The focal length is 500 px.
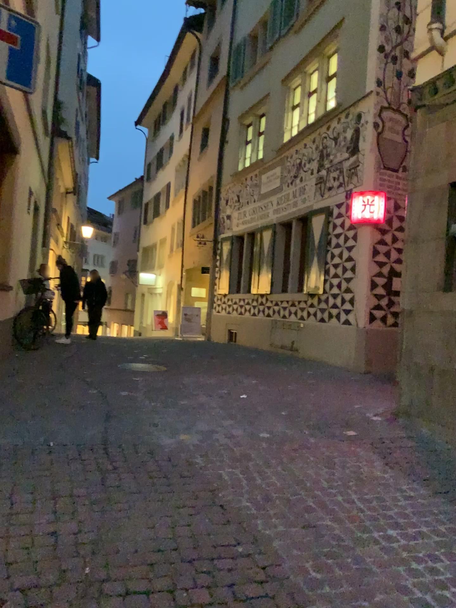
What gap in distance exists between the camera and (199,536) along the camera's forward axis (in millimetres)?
2602

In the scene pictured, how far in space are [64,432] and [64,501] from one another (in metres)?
1.15

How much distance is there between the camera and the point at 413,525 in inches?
117

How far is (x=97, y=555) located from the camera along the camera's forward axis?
2.31 meters

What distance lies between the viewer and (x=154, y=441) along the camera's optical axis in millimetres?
3928

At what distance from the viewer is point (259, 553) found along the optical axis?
2521 mm

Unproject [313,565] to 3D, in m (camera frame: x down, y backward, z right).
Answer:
(1.32, -2.48, 0.43)

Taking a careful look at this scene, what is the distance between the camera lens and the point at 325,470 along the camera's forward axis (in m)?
3.71

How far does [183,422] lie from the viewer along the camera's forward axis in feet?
15.0

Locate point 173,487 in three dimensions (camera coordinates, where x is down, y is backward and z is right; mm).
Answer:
(1192, -3166, -338)

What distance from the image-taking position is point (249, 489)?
3.26 metres

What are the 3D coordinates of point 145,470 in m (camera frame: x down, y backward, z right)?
(1.15, -3.35, -0.55)

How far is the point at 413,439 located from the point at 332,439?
81cm

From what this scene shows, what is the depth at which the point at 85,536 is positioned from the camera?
8.03 ft
